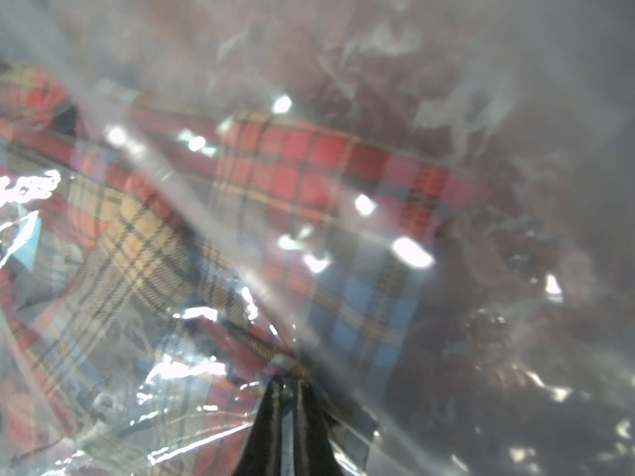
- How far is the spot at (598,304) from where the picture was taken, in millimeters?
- It's 75 millimeters away.
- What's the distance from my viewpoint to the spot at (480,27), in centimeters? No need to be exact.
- About 7 centimeters from the camera.
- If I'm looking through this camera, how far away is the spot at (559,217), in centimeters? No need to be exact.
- The camera is 7 centimeters from the spot at (559,217).
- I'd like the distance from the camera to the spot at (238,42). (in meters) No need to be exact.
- Maybe 0.08 meters.
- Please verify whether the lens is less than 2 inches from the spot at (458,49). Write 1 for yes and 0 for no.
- 0
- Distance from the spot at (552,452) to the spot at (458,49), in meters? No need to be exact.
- Roughly 0.11 meters in a straight line.
